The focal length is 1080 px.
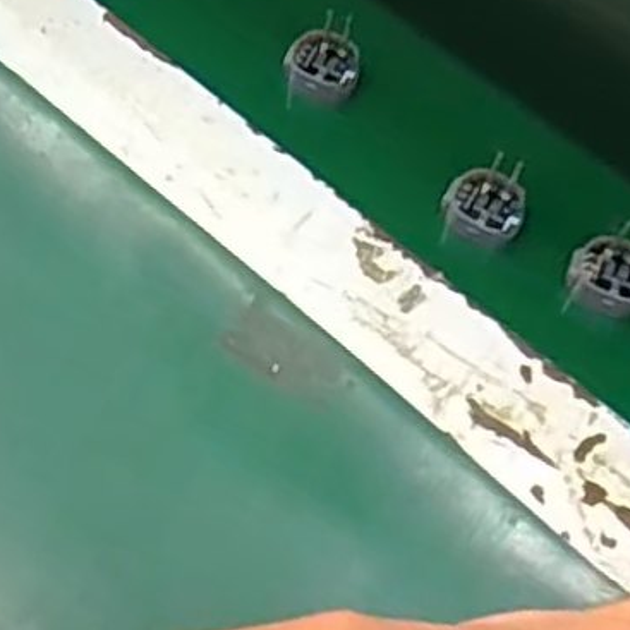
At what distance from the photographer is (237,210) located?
1.287ft

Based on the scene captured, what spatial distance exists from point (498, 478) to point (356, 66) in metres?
0.18

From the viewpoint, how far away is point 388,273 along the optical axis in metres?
0.39

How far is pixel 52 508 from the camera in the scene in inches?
13.07

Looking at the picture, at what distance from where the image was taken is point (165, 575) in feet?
1.09

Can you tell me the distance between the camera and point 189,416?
0.35 m

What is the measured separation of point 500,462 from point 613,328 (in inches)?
3.33

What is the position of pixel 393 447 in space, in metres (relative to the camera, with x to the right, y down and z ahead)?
(0.025, 0.043, 0.352)

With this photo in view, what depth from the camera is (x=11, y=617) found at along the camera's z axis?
318mm

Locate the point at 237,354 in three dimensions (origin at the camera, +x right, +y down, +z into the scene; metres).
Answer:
(-0.026, 0.013, 0.359)

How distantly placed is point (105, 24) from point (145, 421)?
175mm

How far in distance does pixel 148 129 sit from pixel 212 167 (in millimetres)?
29

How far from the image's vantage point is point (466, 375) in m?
0.37

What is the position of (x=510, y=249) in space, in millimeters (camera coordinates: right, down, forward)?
(73, -25, 416)

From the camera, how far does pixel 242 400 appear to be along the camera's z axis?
35.2 centimetres

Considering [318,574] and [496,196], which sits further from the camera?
[496,196]

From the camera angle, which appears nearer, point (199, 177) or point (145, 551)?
point (145, 551)

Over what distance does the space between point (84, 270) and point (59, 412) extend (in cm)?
5.3

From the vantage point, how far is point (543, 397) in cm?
36.9

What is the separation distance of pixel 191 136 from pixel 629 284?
0.17 m

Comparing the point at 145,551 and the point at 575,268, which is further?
the point at 575,268
